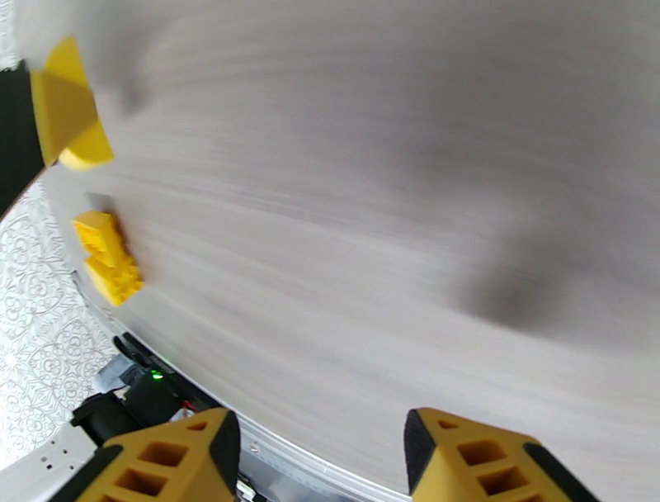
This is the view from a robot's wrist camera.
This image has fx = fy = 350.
- Estimate the true distance between the point at (535, 195) and the point at (302, 281).
- A string stretched from the point at (535, 195) to the point at (302, 281) would measure 9 centimeters.
- Are the camera and the point at (292, 406) separated by more than 45 centimeters?
- No
- What's the distance to the point at (105, 91) from the camera position?
- The point at (105, 91) has a depth from the camera of 15 centimeters.
- Give me the range from the camera to the point at (345, 256).
- The distance from the camera to the point at (345, 256) comes out to 12 centimeters.
- Assess if the point at (328, 21) is at a larger distance from the camera than the point at (338, 306).
- No
- i need the depth for the point at (535, 195)
- The point at (535, 195) lies at roughly 7 centimeters from the camera.
- If I'm looking through this camera, how far away is the point at (302, 281)?
- The point at (302, 281) appears at a camera distance of 14 centimeters.
- Calculate the distance from the point at (345, 256) to the point at (292, 406).
- The distance from the point at (345, 256) to the point at (292, 406) is 14 centimeters.
